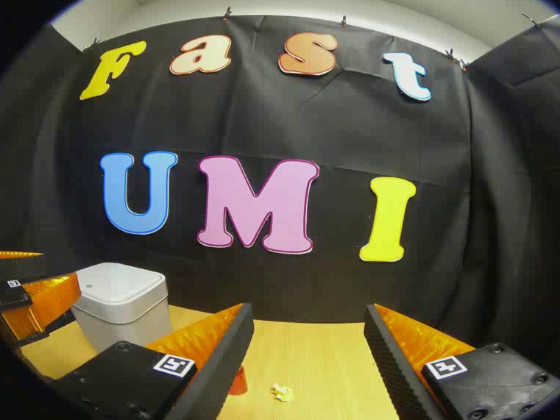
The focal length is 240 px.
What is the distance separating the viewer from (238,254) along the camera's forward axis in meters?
0.743

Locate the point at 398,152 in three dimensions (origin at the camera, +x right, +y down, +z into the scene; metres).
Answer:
(0.406, -0.230, 0.730)

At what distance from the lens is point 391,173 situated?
0.728 meters

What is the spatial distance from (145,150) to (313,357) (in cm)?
91.0

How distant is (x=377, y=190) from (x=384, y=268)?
1.015ft

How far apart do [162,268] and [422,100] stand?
4.041 feet

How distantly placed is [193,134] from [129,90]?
0.379 metres

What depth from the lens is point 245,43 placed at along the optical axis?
2.263 feet

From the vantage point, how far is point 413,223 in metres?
0.731

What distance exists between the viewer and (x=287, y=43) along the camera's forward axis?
0.714 metres

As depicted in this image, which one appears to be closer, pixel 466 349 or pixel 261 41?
pixel 466 349

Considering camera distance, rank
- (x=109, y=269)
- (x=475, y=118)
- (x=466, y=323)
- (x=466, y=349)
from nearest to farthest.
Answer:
(x=466, y=349) → (x=109, y=269) → (x=466, y=323) → (x=475, y=118)

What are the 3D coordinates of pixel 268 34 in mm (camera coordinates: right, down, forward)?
(-68, -795, 706)

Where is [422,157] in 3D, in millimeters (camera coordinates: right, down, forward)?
(511, -224, 735)

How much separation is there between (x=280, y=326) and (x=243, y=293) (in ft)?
0.635

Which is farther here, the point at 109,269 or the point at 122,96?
the point at 122,96

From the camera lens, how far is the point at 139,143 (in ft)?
2.251

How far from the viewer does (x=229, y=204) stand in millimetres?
718

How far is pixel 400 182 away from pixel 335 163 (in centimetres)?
23.5

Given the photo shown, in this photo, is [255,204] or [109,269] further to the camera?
[255,204]

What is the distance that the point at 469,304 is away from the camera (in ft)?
2.043

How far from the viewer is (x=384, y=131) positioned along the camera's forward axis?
2.400ft

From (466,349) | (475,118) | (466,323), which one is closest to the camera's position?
(466,349)
